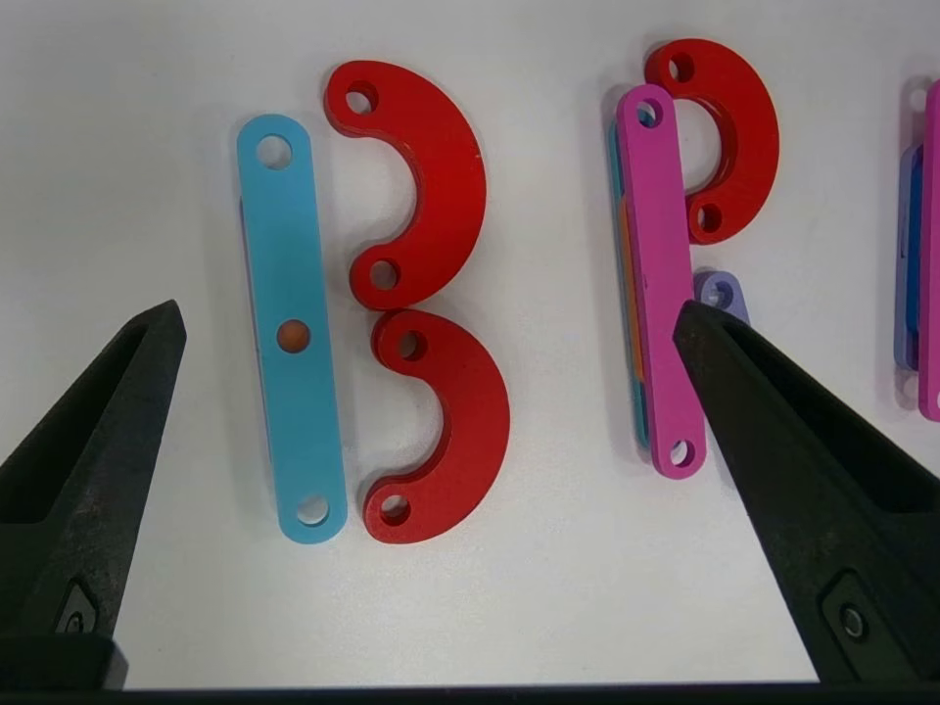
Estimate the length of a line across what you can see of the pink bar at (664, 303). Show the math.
Actual size ≈ 13.0 cm
Edge pixels: (643, 85), (682, 477)
Size in pixels = √((682 − 643)² + (477 − 85)²) = 394 px
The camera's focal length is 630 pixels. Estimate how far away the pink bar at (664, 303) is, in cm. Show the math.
Distance from the camera = focal length × actual size / size in pixels = 630 × 13.0 / 394 = 20.8 cm
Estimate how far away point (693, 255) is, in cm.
22.4
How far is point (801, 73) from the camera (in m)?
0.229
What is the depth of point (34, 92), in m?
0.166
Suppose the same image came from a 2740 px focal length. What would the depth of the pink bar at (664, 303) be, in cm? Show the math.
Distance from the camera = focal length × actual size / size in pixels = 2740 × 13.0 / 394 = 90.4 cm
